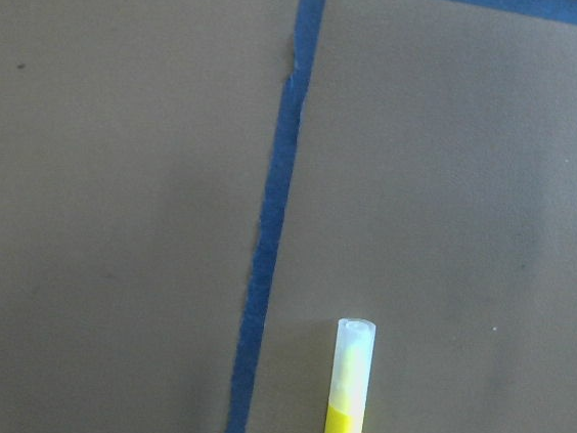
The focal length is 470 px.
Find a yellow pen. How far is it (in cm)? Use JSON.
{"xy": [356, 333], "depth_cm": 20.2}
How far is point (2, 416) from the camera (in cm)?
20.7
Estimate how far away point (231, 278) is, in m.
0.20
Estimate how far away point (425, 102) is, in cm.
19.4
